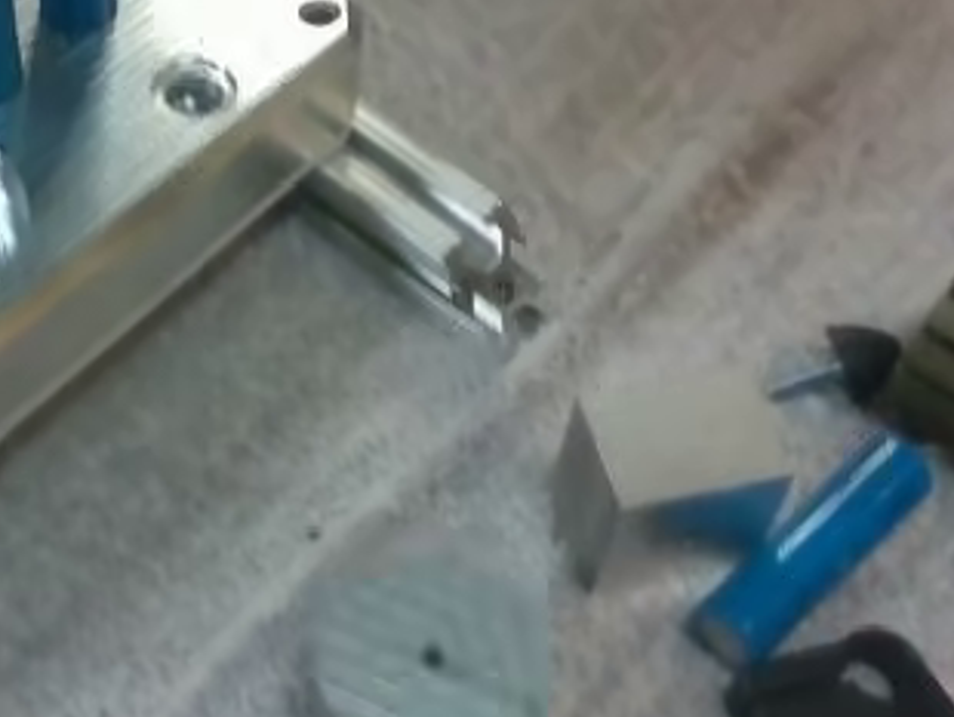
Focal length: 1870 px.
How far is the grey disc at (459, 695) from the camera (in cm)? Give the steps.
Real size ≈ 4.9 cm
Endpoints: (307, 674), (545, 707)
Size in the image = √((545 − 307)² + (707 − 674)²) = 240 px
Distance = focal length × real size / size in the image = 1870 × 4.9 / 240 = 38.2 cm
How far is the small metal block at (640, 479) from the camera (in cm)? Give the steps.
Real size ≈ 5.2 cm
Endpoints: (554, 496), (783, 451)
Size in the image = √((783 − 554)² + (496 − 451)²) = 233 px
Distance = focal length × real size / size in the image = 1870 × 5.2 / 233 = 41.7 cm
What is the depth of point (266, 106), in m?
0.425
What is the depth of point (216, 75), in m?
0.426
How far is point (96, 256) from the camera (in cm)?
40.6
